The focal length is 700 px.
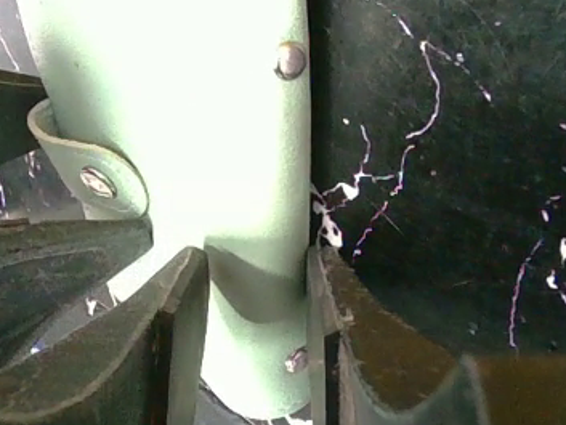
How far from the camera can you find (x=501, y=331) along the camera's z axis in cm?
12.5

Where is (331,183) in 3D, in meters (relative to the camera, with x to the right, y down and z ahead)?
(0.010, -0.006, 0.141)

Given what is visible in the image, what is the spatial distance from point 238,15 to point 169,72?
0.90 inches

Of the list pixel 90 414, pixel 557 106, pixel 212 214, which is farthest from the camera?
pixel 212 214

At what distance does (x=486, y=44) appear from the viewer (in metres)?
0.103

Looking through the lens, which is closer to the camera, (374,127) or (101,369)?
(101,369)

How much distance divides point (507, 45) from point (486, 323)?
2.04 inches

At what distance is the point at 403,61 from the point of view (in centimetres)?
11.5

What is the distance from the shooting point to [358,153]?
0.433ft

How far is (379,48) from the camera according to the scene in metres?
0.118

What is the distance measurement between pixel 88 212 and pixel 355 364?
0.372ft

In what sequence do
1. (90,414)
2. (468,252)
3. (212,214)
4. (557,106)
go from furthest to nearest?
(212,214)
(468,252)
(557,106)
(90,414)

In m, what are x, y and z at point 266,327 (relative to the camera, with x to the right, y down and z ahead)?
(-0.004, 0.026, 0.160)

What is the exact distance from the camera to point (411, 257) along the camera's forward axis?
13.4 centimetres

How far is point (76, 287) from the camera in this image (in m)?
0.162

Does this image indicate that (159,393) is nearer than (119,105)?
Yes

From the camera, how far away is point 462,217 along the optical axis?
121 mm

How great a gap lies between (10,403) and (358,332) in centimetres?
4.6

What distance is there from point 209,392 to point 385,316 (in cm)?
14.0

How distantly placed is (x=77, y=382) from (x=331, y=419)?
46 mm

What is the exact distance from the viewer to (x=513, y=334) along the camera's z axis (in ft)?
0.404

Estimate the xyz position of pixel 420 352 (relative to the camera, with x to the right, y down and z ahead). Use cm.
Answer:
(1.8, 1.8, 8.9)

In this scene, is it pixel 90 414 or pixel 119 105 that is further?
pixel 119 105
